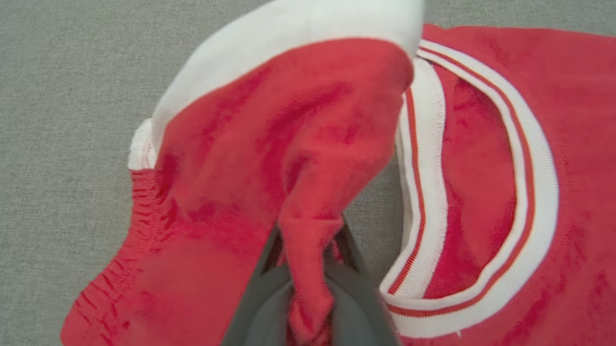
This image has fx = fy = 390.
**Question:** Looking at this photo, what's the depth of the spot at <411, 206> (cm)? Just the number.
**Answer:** 17.5

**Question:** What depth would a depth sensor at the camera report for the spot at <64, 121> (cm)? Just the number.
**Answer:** 24.2

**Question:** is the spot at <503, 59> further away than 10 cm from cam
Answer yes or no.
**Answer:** Yes.

